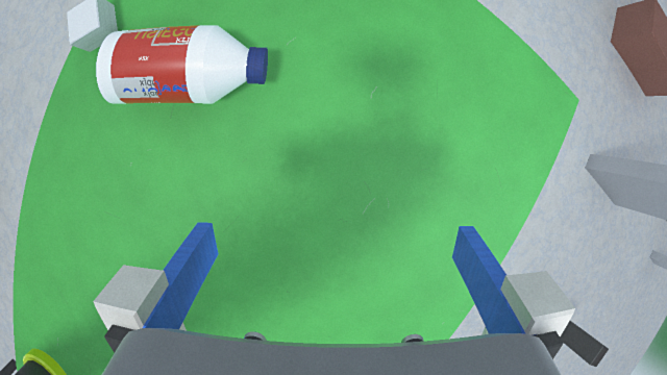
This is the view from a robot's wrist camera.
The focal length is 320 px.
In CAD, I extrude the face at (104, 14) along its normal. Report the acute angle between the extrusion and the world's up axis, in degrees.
90 deg
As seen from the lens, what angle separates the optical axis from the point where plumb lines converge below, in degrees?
12 deg
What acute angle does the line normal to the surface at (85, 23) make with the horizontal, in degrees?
90 deg
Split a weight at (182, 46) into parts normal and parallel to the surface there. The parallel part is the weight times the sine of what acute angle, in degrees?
13 deg
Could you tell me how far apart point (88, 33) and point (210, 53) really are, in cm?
14 centimeters
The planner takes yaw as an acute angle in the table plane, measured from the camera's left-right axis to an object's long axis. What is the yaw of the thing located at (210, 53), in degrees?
5 deg
